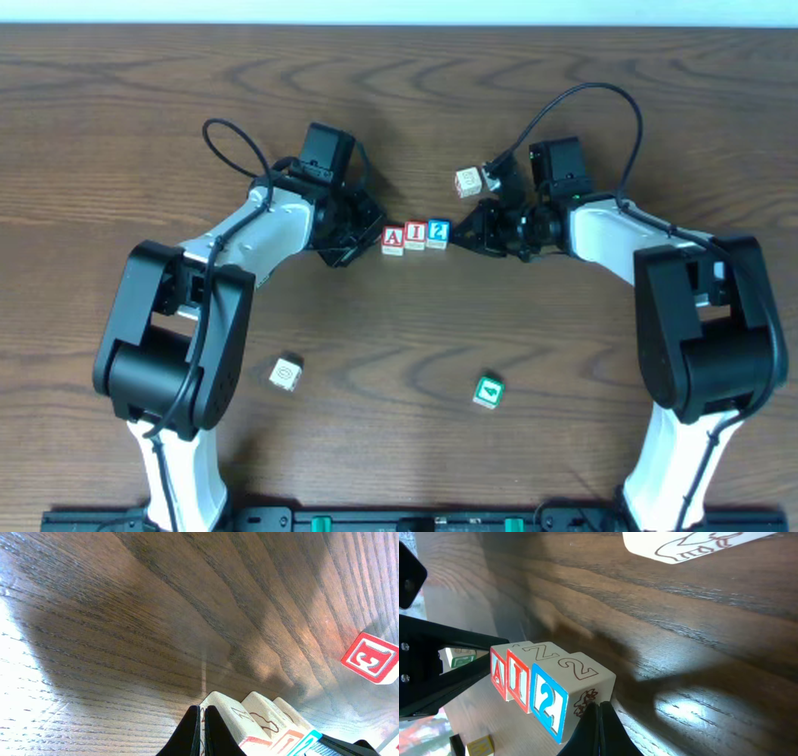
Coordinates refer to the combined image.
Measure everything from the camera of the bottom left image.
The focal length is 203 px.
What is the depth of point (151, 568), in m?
0.06
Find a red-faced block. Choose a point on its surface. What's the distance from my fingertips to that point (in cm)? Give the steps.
Where the fingertips would meet: at (199, 715), depth ≈ 9.5 cm
Red-faced block: at (371, 659), depth ≈ 15.0 cm
Ahead = object depth - fingertip depth = 15.0 - 9.5 = 5.5 cm
Right of the fingertips ≈ 12.9 cm
Down from the fingertips ≈ -2.3 cm
Total distance = √(ahead² + right² + down²) = √(5.5² + 12.9² + (-2.3)²) = 14.2 cm
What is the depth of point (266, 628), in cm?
10.3
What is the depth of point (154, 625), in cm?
7.3
